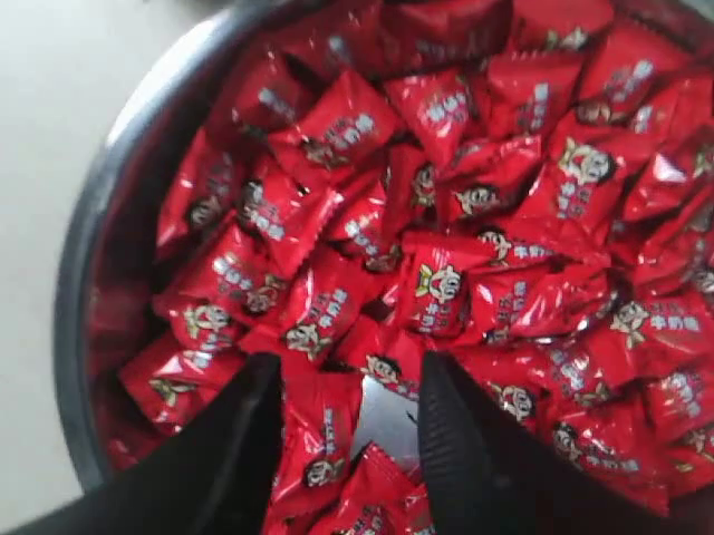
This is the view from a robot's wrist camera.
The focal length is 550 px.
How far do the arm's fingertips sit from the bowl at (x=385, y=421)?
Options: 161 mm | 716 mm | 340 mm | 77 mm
77 mm

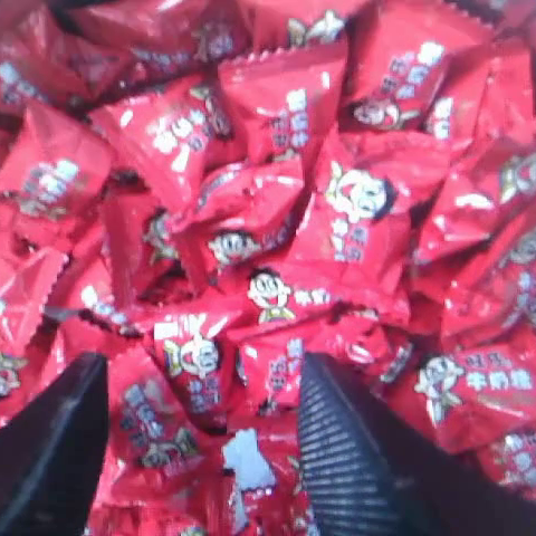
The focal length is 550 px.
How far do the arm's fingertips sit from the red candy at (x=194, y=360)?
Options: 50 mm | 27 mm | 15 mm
15 mm

